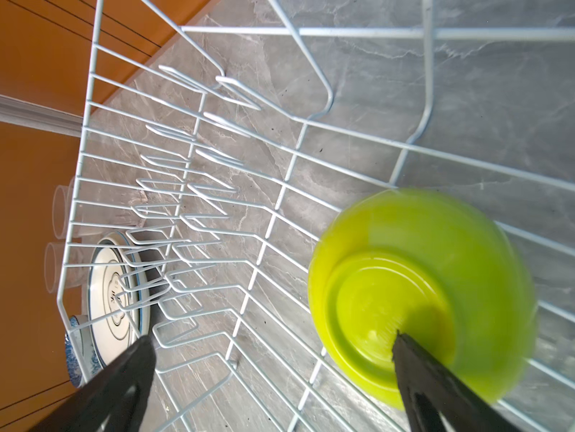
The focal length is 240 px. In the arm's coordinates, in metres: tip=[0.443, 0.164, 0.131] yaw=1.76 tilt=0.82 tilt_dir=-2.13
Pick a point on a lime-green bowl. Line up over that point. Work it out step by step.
Lime-green bowl: at (422, 292)
Going straight down, the gripper lands at: (313, 319)
Error right in the image ≈ 0.049 m
Error up in the image ≈ 0.021 m
Image right, in the arm's axes = (cos(yaw), sin(yaw)) = (cos(1.76), sin(1.76)) = (-0.188, 0.982)
Image up, in the arm's axes = (-sin(yaw), cos(yaw)) = (-0.982, -0.188)
Move = error right × image right + error up × image up = 0.049 × (-0.188, 0.982) + 0.021 × (-0.982, -0.188) = (-0.030, 0.044) m
Target = tip + move = (0.443, 0.164) + (-0.030, 0.044) = (0.413, 0.208) m
Length of the move = √((-0.030)² + 0.044²) = 0.053 m
Lined up already (within 0.02 m)? 0.053 ≥ 0.02, so no
